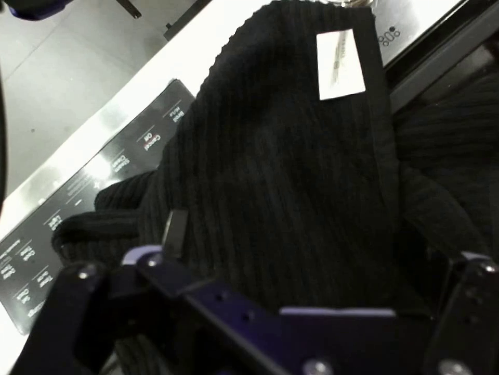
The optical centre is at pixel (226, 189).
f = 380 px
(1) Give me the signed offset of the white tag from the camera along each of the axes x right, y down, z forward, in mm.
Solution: (72, -71, 237)
